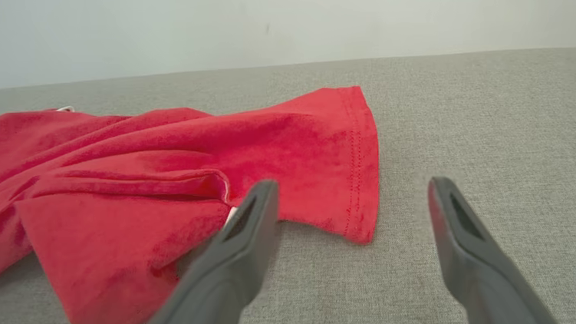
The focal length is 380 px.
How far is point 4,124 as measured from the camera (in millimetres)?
305

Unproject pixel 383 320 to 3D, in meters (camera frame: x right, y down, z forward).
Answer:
(0.050, 0.083, 0.187)

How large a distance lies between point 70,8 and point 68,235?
62.1 centimetres

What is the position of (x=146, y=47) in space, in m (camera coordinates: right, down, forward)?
(-0.235, -0.196, 0.711)

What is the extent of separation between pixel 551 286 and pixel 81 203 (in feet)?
0.83

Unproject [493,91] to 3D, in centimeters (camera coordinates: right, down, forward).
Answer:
(19.8, -7.0, 33.5)

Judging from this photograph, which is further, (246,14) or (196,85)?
(246,14)

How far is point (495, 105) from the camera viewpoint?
31.1 centimetres

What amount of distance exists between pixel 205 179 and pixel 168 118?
9.0 cm

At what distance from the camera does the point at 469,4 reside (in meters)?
0.56

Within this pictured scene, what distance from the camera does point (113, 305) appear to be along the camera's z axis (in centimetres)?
19.9

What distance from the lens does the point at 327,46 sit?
0.65 m

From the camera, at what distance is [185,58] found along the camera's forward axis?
710mm

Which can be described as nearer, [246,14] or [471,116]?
[471,116]

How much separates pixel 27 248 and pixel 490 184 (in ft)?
0.93

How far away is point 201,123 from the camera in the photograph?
254 mm

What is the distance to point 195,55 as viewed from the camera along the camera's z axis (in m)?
0.70

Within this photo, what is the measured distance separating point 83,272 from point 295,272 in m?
0.10

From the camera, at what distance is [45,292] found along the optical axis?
251 mm

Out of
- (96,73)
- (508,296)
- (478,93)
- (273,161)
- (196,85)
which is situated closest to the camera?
(508,296)

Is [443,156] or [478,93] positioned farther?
[478,93]

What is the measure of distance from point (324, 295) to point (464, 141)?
0.17 meters

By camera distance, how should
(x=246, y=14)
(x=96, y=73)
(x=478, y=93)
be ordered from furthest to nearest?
(x=96, y=73)
(x=246, y=14)
(x=478, y=93)
